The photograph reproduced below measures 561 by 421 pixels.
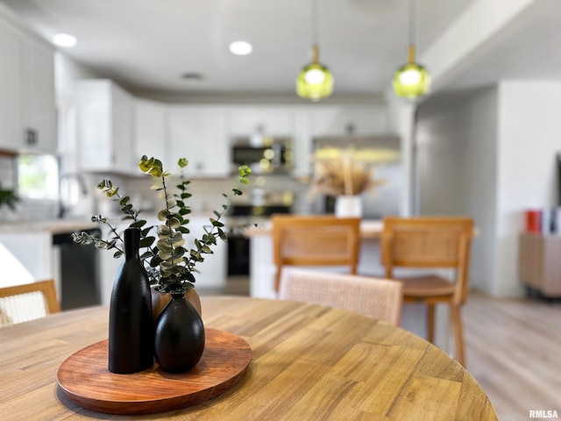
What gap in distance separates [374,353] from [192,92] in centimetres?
502

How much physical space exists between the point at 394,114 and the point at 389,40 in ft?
4.92

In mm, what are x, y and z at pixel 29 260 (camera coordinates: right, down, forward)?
(-1447, 285, 2357)

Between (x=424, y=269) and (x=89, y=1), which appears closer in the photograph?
(x=424, y=269)

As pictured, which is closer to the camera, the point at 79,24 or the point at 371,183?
the point at 371,183

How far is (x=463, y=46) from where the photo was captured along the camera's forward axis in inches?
125

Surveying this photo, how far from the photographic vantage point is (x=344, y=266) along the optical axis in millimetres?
2141

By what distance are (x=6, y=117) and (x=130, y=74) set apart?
2.20m

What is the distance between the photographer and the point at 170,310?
699mm

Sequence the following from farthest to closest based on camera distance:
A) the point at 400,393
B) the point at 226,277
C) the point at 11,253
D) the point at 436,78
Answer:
1. the point at 226,277
2. the point at 436,78
3. the point at 11,253
4. the point at 400,393

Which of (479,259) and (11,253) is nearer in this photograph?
(11,253)

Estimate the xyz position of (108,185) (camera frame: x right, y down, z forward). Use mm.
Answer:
(-294, -43, 699)

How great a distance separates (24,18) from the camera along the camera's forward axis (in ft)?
10.3

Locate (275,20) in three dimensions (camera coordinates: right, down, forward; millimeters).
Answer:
(-38, -1476, 3184)

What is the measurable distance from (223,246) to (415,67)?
9.42 feet

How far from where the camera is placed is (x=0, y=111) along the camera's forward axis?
251cm

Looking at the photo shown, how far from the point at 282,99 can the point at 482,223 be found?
2894 millimetres

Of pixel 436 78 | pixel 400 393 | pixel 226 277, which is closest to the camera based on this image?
pixel 400 393

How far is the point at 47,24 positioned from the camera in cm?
324

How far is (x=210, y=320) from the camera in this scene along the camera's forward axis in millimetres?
1062

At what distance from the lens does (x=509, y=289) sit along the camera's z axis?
14.3 ft

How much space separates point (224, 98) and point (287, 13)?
2477 millimetres

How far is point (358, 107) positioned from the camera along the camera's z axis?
16.8ft
